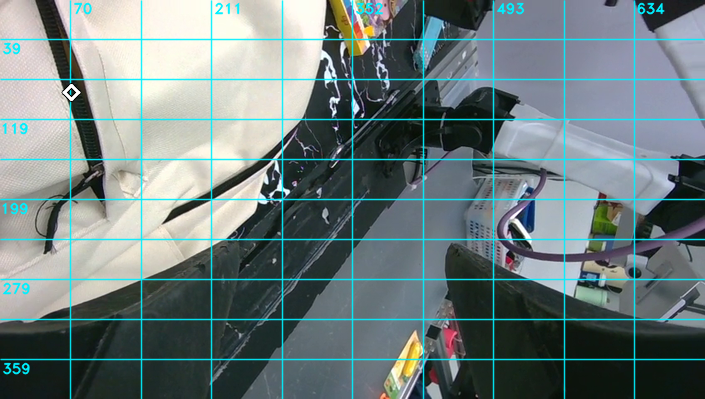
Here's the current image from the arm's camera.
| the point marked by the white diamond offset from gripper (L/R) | Left: 4.5 inches. |
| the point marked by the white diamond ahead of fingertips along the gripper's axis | 2.0 inches. |
